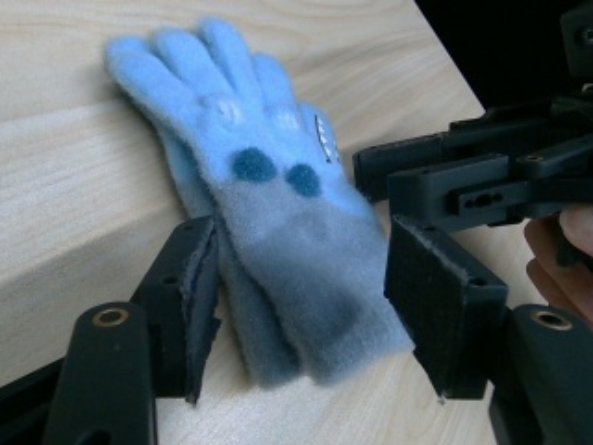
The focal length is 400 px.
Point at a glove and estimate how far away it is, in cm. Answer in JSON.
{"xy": [275, 195], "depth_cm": 12.5}
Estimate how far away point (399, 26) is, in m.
0.312
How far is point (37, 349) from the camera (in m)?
0.092
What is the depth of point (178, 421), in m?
0.104
